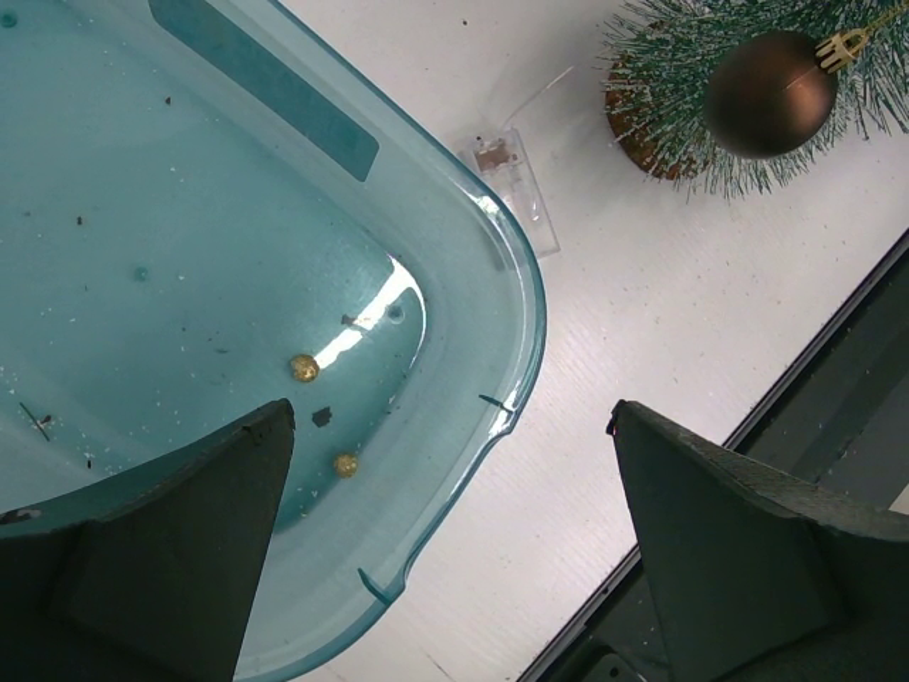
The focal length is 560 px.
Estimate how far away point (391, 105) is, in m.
0.237
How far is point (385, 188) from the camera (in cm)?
27.4
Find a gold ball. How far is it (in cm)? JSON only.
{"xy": [304, 365], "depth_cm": 30.5}
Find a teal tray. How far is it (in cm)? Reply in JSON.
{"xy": [225, 209], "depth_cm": 29.5}
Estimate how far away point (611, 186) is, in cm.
36.0
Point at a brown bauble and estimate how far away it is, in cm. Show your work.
Pixel: (771, 98)
Endpoints: (740, 45), (797, 147)
Apparent size = √((797 - 740)² + (147 - 45)²) = 117 px
True size ≈ 4.5 cm
Distance = focal length · true size / apparent size = 560 · 4.5 / 117 = 21.5 cm
